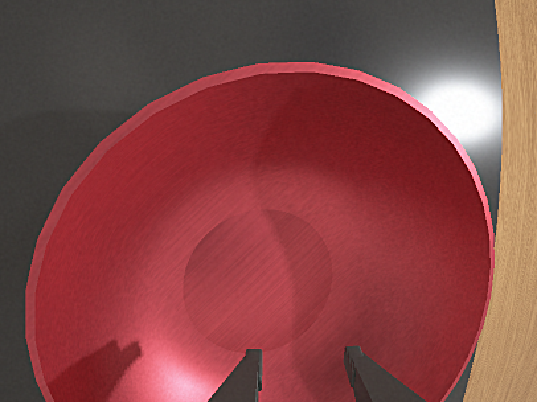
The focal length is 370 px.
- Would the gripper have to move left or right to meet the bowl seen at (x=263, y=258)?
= left
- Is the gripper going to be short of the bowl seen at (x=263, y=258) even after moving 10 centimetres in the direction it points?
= no
